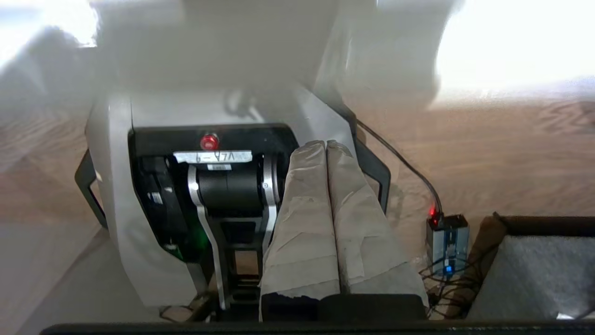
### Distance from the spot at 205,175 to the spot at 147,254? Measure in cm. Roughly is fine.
Close to 21 cm.

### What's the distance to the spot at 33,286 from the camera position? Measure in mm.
It's 760 mm away.

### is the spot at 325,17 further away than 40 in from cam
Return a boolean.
false

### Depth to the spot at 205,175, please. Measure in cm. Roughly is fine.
It's roughly 57 cm from the lens.

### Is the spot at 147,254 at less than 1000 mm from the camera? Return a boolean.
true

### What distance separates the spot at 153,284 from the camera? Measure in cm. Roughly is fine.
Maybe 66 cm.

